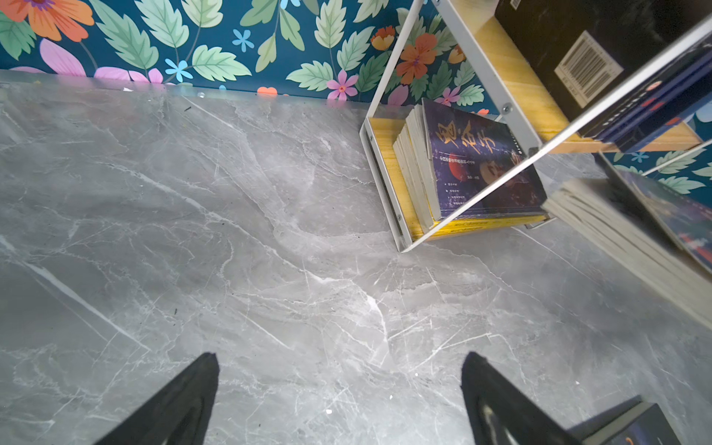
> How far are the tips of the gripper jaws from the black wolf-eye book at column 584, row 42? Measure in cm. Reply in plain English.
Straight-line range from the fingertips to the black wolf-eye book at column 584, row 42: 25.1 cm.
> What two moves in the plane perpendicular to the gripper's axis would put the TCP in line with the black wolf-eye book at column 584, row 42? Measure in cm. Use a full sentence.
The alignment correction needed for the black wolf-eye book at column 584, row 42 in the end effector's frame is 17.0 cm to the right and 11.6 cm up.
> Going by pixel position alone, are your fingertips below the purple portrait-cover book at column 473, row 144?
Yes.
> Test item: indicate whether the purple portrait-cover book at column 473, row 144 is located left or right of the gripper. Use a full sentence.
To bring the tool in line with the purple portrait-cover book at column 473, row 144, nudge it right.
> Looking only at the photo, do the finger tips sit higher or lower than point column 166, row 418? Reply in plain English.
In the photo, the finger tips appear higher than point column 166, row 418.
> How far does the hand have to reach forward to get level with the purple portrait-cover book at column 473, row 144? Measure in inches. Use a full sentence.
To be level with the purple portrait-cover book at column 473, row 144, the gripper must still advance 11.9 in.
